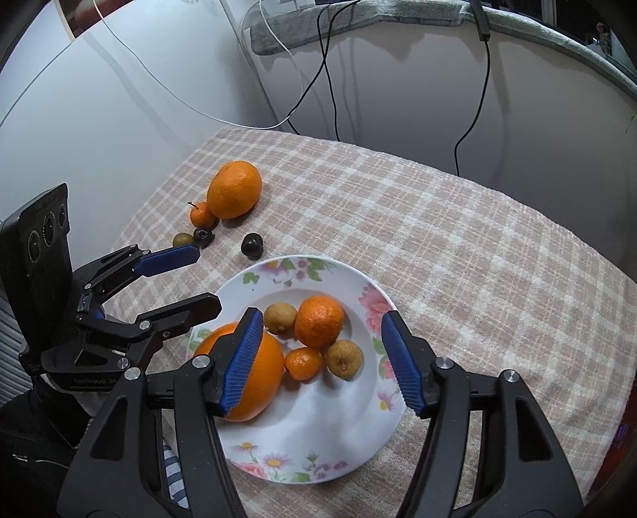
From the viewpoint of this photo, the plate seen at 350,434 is 5.1 in away.
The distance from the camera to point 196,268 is 10.6 in.
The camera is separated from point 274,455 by 5.0 in.
